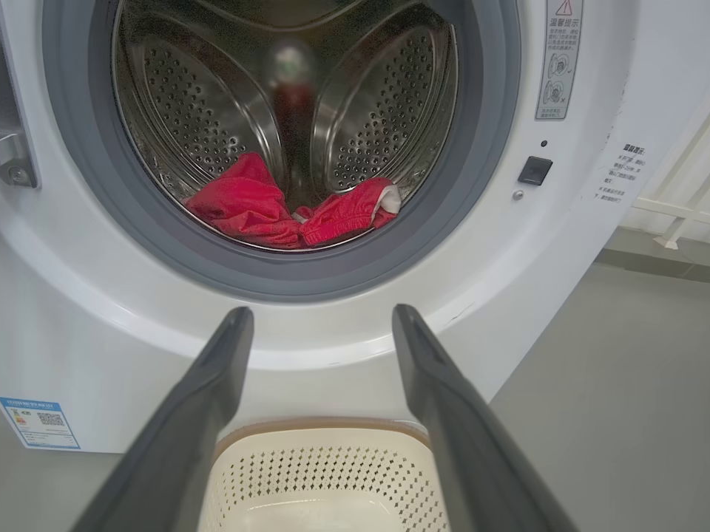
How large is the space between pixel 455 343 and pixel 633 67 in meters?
0.274

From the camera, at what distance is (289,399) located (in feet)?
1.447

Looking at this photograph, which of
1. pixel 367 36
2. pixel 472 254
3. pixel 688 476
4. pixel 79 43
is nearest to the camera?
pixel 79 43

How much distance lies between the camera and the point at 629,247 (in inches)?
55.48

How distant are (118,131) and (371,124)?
0.393 meters

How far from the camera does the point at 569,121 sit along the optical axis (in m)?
0.295

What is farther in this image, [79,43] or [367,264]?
[367,264]

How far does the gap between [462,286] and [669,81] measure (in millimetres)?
217

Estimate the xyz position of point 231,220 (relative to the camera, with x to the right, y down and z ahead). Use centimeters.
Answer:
(-13.0, -4.8, 37.2)

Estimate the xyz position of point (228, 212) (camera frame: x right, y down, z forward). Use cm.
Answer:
(-13.3, -5.7, 37.5)

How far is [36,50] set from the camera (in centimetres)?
21.0

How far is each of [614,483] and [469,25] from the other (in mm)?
802

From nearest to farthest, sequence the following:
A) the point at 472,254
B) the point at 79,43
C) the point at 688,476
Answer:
the point at 79,43 → the point at 472,254 → the point at 688,476

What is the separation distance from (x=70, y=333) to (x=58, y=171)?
0.155m

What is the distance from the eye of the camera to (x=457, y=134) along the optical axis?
1.030 feet

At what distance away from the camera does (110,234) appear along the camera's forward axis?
290 mm

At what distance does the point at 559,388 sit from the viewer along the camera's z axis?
838 mm

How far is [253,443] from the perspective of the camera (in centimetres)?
41.3

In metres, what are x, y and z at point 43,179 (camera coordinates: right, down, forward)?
(-0.239, -0.067, 0.254)

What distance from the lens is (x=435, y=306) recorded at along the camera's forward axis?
389 mm

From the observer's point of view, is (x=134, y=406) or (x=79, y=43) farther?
(x=134, y=406)

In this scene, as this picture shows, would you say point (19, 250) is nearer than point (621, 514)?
Yes

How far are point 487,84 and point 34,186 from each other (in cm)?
35.0
